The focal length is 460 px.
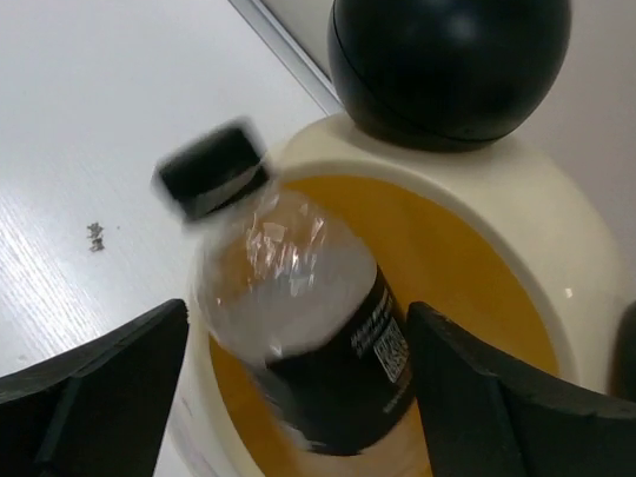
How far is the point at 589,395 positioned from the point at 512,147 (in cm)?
10.4

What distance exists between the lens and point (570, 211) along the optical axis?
155 mm

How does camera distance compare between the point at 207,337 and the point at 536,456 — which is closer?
the point at 536,456

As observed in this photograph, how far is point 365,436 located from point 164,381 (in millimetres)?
69

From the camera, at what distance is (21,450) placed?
65 mm

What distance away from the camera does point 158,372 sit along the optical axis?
0.12 metres

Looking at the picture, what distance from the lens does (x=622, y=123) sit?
382 millimetres

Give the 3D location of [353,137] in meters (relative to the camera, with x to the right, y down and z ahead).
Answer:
(0.012, -0.035, 0.161)

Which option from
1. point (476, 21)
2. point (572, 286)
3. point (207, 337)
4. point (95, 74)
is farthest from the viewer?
point (95, 74)

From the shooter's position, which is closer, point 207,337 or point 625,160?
point 207,337

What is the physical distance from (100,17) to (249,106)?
198 mm

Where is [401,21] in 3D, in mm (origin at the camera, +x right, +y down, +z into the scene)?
(22, -58, 126)

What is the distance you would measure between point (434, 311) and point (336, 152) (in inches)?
2.49

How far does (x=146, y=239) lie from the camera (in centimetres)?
45.1

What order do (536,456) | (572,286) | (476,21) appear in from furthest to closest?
(572,286) > (476,21) > (536,456)

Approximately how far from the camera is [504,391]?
77mm

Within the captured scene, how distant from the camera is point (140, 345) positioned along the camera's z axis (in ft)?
0.36

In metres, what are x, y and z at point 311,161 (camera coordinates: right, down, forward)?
(-0.002, -0.026, 0.161)

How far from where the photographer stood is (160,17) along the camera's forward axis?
565 millimetres

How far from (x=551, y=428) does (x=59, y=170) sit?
1.614ft

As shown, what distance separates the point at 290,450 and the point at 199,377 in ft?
0.17

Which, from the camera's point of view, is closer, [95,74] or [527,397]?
[527,397]

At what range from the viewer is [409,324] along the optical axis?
0.477ft
